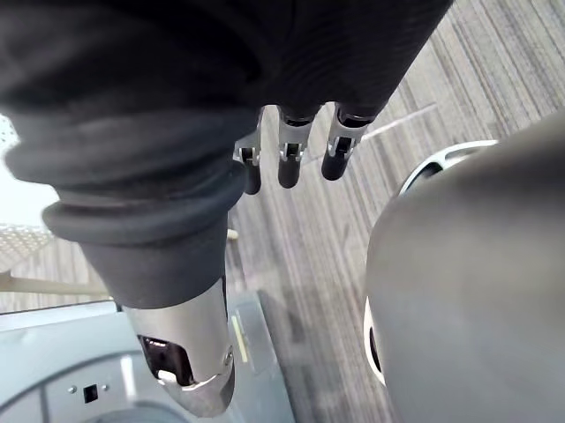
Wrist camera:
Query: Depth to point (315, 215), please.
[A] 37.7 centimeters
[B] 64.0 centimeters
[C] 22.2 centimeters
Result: [B]
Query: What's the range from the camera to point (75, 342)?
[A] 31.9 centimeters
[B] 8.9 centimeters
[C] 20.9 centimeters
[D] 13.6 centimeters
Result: [A]
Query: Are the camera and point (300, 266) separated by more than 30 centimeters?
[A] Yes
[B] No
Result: [A]
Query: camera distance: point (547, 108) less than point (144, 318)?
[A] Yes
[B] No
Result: [B]
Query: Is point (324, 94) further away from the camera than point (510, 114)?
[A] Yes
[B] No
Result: [B]
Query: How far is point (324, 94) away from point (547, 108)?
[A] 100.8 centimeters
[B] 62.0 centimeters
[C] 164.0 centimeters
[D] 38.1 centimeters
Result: [B]
